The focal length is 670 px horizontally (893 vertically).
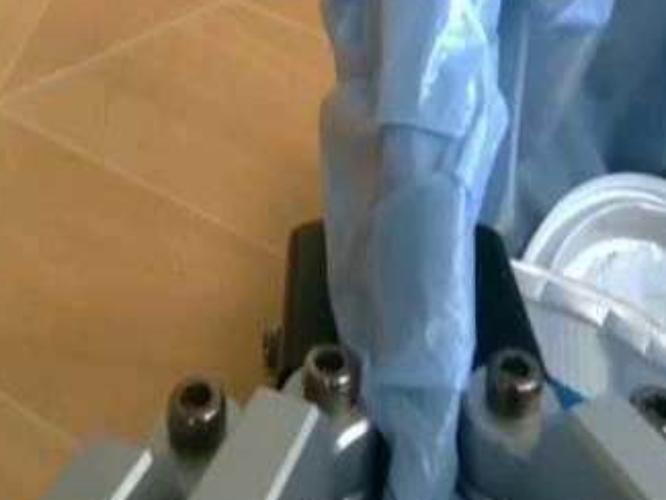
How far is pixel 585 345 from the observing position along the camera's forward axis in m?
0.216

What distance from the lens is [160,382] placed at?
1.437 ft

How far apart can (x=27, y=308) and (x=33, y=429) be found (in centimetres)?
6.5

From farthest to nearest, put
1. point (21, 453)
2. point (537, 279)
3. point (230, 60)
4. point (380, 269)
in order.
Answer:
point (230, 60) > point (21, 453) > point (537, 279) > point (380, 269)

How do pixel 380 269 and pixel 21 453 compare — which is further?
pixel 21 453

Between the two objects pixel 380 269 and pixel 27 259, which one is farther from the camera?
pixel 27 259

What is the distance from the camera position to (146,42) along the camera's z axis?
20.63 inches

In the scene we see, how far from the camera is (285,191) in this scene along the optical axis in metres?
0.477

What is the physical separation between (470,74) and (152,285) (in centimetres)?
40.3

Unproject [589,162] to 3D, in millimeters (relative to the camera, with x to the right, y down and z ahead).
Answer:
(94, -24, 243)

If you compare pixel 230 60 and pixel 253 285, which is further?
pixel 230 60

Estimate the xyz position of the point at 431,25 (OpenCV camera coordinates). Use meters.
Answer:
(0.013, -0.022, 0.084)

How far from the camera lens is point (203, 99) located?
0.506 metres

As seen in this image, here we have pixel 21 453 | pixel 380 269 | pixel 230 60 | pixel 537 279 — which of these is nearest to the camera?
pixel 380 269

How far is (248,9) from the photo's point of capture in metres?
0.530

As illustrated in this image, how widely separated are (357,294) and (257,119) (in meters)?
0.412

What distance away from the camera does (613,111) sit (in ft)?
0.767

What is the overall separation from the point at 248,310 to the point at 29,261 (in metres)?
0.161

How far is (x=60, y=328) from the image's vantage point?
0.452 meters

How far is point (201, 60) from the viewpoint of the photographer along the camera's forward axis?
51.7cm

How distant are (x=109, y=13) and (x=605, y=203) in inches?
17.01

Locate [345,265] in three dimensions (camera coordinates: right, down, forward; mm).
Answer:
(2, 2, 101)

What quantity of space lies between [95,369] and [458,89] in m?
0.406
